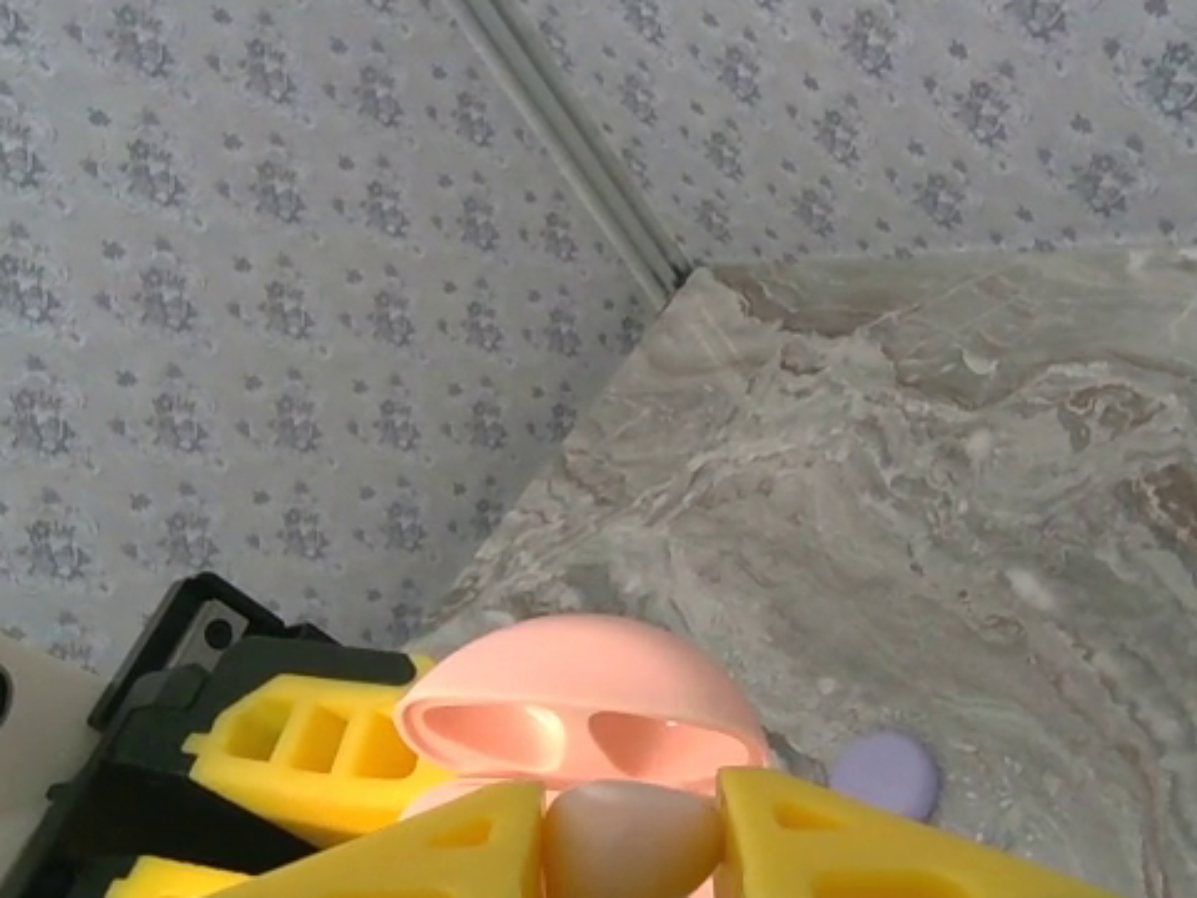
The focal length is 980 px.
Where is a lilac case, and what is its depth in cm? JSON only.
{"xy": [889, 772], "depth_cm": 44.3}
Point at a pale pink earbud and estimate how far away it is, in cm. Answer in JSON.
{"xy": [632, 864], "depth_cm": 9.0}
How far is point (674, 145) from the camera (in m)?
0.829
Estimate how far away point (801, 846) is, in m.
0.074
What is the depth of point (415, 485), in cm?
82.7
